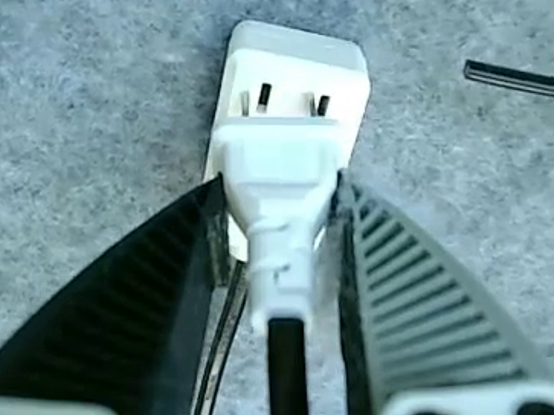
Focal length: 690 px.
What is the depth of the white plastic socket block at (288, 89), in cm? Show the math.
Physical span ≈ 3.1 cm
Endpoints: (224, 72), (364, 109)
Span in the image = √((364 − 224)² + (109 − 72)²) = 145 px
Depth = focal length × physical span ÷ span in the image = 690 × 3.1 ÷ 145 = 14.8 cm
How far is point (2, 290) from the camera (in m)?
0.192
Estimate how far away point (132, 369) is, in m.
0.086
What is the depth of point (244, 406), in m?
0.210
